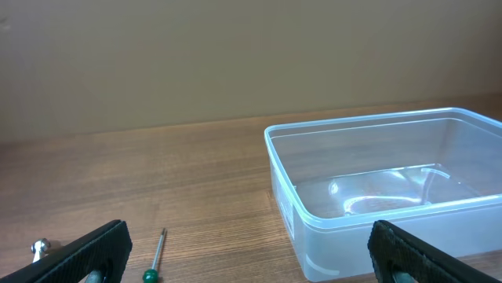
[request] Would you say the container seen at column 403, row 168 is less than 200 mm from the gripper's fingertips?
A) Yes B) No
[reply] B
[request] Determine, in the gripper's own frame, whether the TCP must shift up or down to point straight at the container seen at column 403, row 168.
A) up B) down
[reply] B
